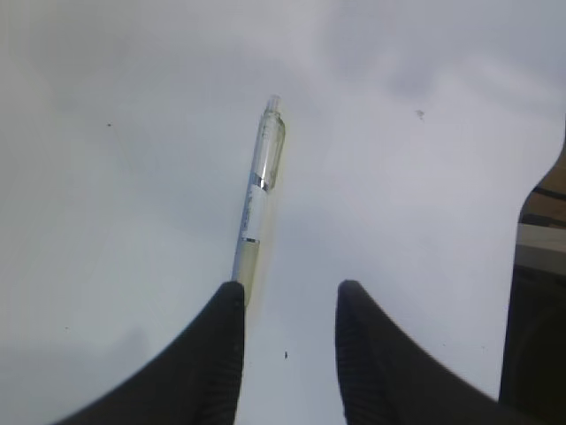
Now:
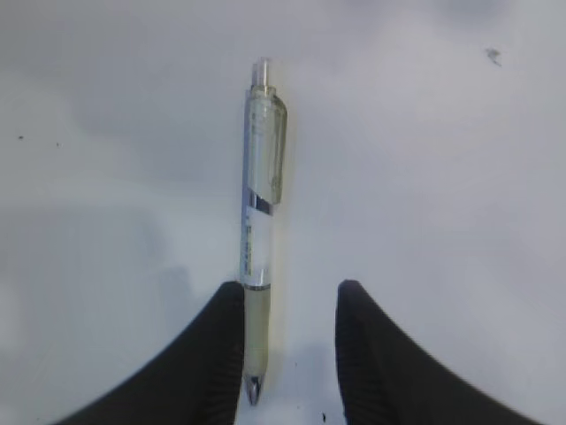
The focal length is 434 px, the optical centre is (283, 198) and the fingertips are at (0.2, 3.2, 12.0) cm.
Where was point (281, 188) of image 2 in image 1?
[275, 180]
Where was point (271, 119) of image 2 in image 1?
[275, 132]
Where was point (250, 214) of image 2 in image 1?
[253, 190]
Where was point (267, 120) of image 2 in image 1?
[273, 131]
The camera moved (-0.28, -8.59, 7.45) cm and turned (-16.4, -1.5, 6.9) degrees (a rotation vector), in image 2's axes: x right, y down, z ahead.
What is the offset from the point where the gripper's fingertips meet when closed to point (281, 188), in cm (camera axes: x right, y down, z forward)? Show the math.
Same point in image 1: (275, 180)
Lens distortion: small
Without the rotation = (275, 180) rotated by (16.4, 1.5, -6.9) degrees = (276, 51)
Disparity in y = 51 - 188 = -137 px
Pixels from centre = 51 - 198 = -147 px
Depth = (focal length * move down - pixels from centre * move ahead) / disparity = (434 * (-8.59) - (-147) * 7.45) / (-137) = (-3728.06 - (-1095.15)) / (-137) = -2632.91 / (-137) = 19.2 cm
Right of the camera = (x - centre x) * depth / focal length = (281 - 283) * 19.2 / 434 = -0.1 cm
Down from the camera = (y - centre y) * depth / focal length = (188 - 198) * 19.2 / 434 = -0.4 cm
From the fingertips = (right, down, depth) - fingertips = (-0.1, -0.4, 19.2) - (0.2, 3.2, 12.0) = (-0.3, -3.6, 7.2) cm
Is that point where the fingertips would close? no
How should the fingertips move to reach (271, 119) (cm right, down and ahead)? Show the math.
Same point in image 1: (275, 132)
Lens distortion: small
Without the rotation = (275, 132) rotated by (16.4, 1.5, -6.9) degrees = (270, -4)
Disparity in y = -4 - 119 = -123 px
Pixels from centre = -4 - 198 = -202 px
Depth = (focal length * move down - pixels from centre * move ahead) / disparity = (434 * (-8.59) - (-202) * 7.45) / (-123) = (-3728.06 - (-1504.9)) / (-123) = -2223.16 / (-123) = 18.1 cm
Right of the camera = (x - centre x) * depth / focal length = (271 - 283) * 18.1 / 434 = -0.5 cm
Down from the camera = (y - centre y) * depth / focal length = (119 - 198) * 18.1 / 434 = -3.3 cm
From the fingertips = (right, down, depth) - fingertips = (-0.5, -3.3, 18.1) - (0.2, 3.2, 12.0) = (-0.7, -6.5, 6.1) cm
Is that point where the fingertips would close? no
